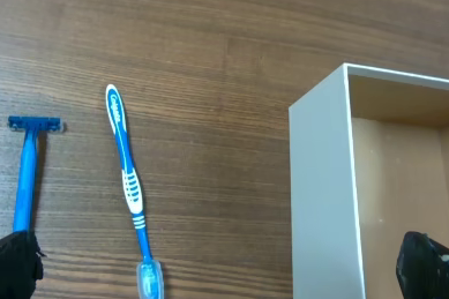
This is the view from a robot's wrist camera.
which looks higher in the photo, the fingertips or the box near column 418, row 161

the box near column 418, row 161

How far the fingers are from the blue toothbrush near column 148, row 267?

21.6 cm

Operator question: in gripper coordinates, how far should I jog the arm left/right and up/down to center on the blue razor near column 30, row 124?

15.3 cm left; 6.6 cm down

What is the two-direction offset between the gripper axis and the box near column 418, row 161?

21.3 cm right; 14.5 cm down

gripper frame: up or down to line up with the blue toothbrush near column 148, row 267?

down

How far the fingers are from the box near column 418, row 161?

37.2 cm

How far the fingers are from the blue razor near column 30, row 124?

26.0 cm

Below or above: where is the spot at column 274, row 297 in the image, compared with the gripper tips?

below

